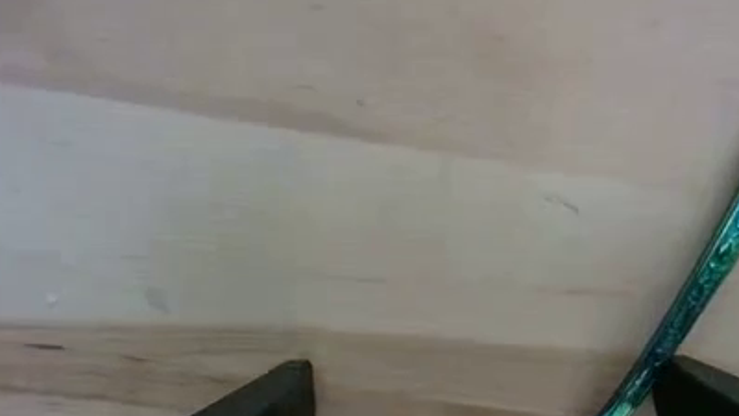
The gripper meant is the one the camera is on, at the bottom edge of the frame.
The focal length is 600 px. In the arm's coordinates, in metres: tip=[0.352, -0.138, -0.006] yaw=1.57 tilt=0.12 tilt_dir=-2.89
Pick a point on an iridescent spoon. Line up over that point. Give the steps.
Iridescent spoon: pixel (666, 346)
Spot straight below the gripper: (497, 366)
Offset right in the image: about 0.032 m
Offset up in the image: about 0.005 m
Image right, in the arm's axes = (cos(yaw), sin(yaw)) = (cos(1.57), sin(1.57)) = (0.001, 1.000)
Image up, in the arm's axes = (-sin(yaw), cos(yaw)) = (-1.000, 0.001)
Move = offset right * image right + offset up * image up = 0.032 * (0.001, 1.000) + 0.005 * (-1.000, 0.001) = (-0.005, 0.032) m
Goal = tip + move = (0.352, -0.138) + (-0.005, 0.032) = (0.347, -0.106) m
Distance to move = sqrt((-0.005)^2 + 0.032^2) = 0.032 m
Lined up before the move (within 0.02 m)? 0.032 >= 0.02, so no
